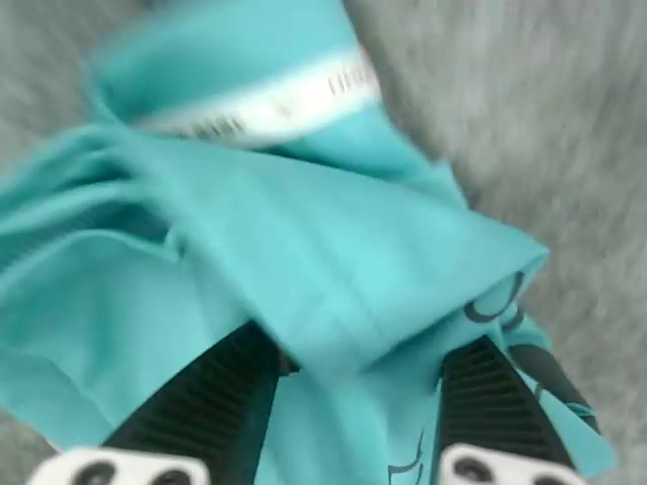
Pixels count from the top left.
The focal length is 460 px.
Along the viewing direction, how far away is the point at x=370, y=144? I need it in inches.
About 5.0 in.
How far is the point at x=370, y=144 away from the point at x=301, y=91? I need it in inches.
~0.9 in
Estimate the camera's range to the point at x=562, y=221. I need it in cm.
Depth: 14.5 cm.
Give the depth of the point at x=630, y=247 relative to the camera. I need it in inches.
Approximately 5.8 in.
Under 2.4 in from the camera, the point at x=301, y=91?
no
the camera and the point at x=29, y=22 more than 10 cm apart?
yes
